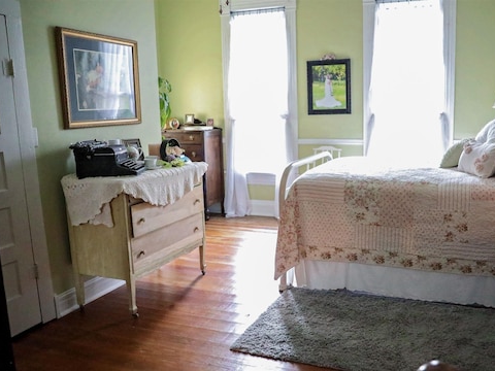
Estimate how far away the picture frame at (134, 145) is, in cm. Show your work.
Opposite edges: (123, 140), (144, 158)
Physical size ≈ 21.2 cm
Size in pixels = √((144 - 123)² + (158 - 140)²) = 28 px
Focal length ≈ 460 px
Distance = focal length × physical size / size in pixels = 460 × 21.2 / 28 = 348.3 cm
